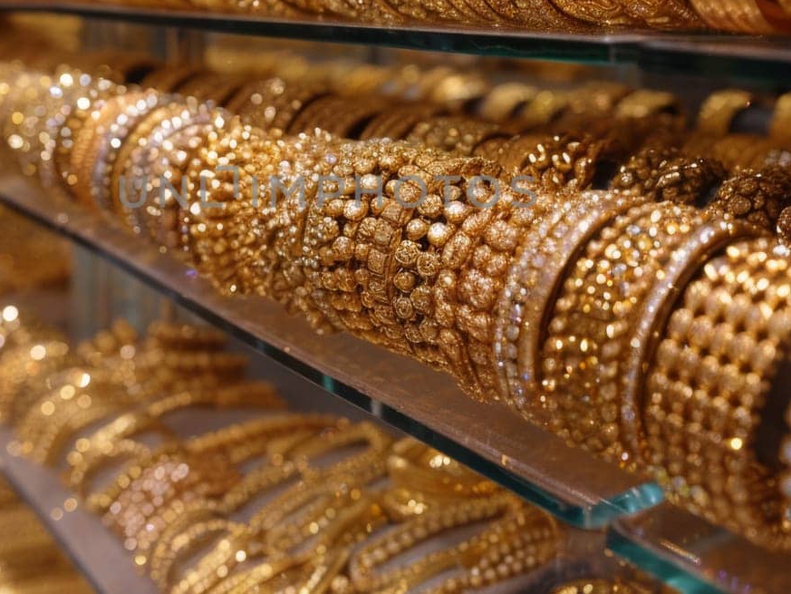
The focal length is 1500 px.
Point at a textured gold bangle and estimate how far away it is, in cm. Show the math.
Location: (732, 378)
Edge pixels: (698, 511), (770, 239)
Span in the image = √((770 − 698)² + (511 − 239)²) = 281 px
Real span ≈ 7.2 cm
Distance from the camera = focal length × real span / span in the image = 1500 × 7.2 / 281 = 38.4 cm
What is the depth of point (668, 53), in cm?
42.5
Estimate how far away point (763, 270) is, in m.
0.387
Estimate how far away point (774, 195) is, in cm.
46.4
